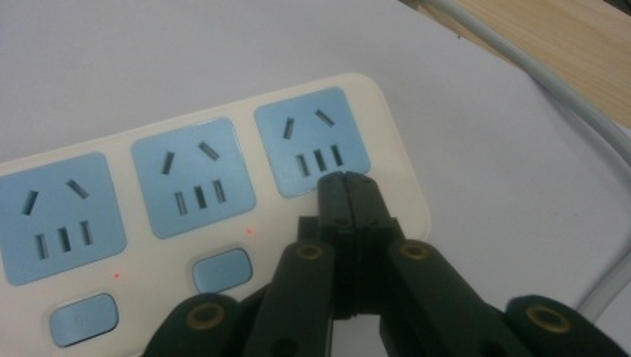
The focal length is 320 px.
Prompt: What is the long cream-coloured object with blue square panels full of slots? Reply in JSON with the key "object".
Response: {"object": "power strip"}

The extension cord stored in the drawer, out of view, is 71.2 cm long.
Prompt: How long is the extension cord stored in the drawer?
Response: The extension cord in the drawer is 71.2 cm long.

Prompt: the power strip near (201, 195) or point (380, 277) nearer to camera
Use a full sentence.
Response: Looking at the power strip near (201, 195) and point (380, 277), what sits nearer the lens is point (380, 277).

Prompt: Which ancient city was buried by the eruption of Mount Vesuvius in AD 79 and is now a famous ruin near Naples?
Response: The city was Pompeii.

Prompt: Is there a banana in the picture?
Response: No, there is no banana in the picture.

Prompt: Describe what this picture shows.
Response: A black robotic gripper reaches over a cream power strip with blue outlets and buttons, lying on a pale surface with a grey cable to the right.

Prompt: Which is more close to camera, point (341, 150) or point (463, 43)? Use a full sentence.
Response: Depth-wise, of point (341, 150) and point (463, 43), the nearer is point (341, 150).

